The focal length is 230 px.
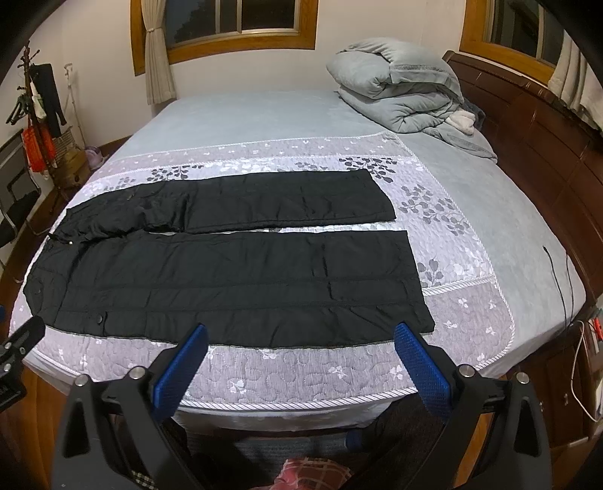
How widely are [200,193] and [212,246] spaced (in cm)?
12.0

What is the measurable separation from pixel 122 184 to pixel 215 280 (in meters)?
0.375

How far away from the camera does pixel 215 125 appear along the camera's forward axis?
582 mm

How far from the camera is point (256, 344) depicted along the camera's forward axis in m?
0.190

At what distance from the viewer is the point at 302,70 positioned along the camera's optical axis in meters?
1.086

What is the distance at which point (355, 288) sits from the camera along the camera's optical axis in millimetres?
227

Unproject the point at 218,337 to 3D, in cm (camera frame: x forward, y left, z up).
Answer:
(19.0, 7.5, -7.3)

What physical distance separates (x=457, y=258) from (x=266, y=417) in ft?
1.002

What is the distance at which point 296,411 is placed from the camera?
165mm

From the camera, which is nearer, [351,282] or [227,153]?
[351,282]

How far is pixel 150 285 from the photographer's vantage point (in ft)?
0.703

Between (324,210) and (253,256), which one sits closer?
(253,256)

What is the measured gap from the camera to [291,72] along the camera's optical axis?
1.097m

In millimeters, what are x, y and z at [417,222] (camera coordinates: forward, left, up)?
(308, -171, 50)

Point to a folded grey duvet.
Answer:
(400, 83)

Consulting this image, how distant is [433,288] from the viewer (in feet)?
0.773

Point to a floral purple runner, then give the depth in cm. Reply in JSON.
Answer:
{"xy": [301, 377], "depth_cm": 17.9}

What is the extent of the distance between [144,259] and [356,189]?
0.321 metres

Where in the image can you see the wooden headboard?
[546, 150]

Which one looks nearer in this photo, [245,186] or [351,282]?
[351,282]
